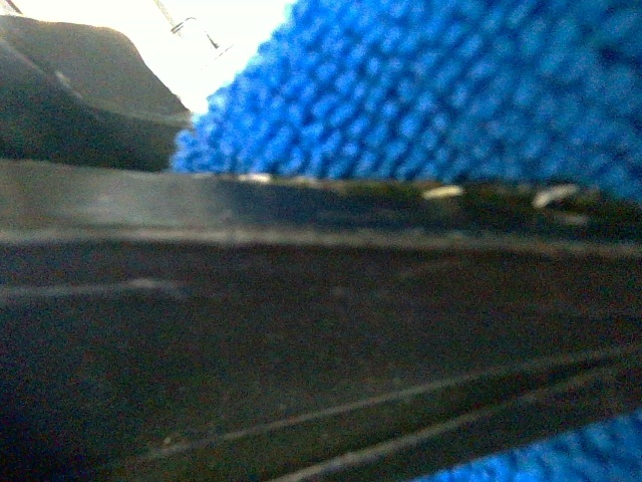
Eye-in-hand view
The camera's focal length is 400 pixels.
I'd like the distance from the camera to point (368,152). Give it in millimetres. Depth: 69 mm.
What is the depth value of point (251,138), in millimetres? Estimated at 71 mm.
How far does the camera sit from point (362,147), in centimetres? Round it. Somewhere near 7 cm.
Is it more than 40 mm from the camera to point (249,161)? yes
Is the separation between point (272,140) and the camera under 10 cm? yes
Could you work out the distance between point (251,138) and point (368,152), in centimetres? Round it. My estimate is 2 cm.
